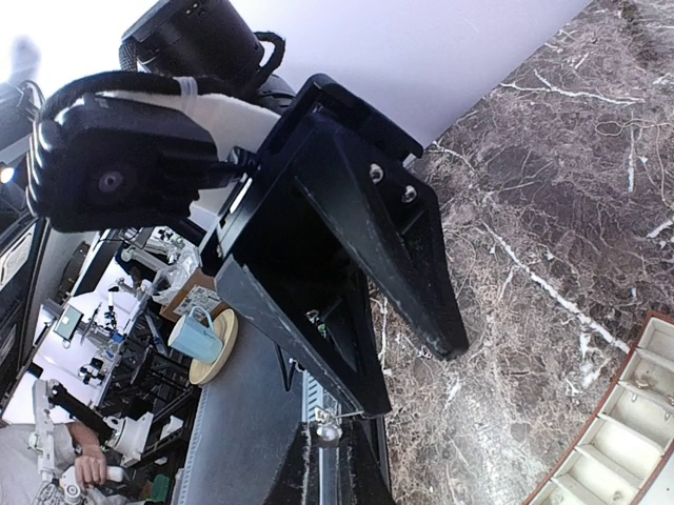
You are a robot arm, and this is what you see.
Estimate, in the real 3D scene, the distance from the surface at <167, 85> to the surface at <72, 375>. No need to be exact. -> The distance is about 4.07 metres.
hey which is further back, the surface at <219, 310> or the surface at <433, 451> -> The surface at <219, 310> is more distant.
i need the depth for the surface at <72, 375>
No need to be exact. -> Looks like 2.95 metres.
Depth estimate for the surface at <130, 75>, please. No need to be exact. -> Somewhere near 0.09 metres.
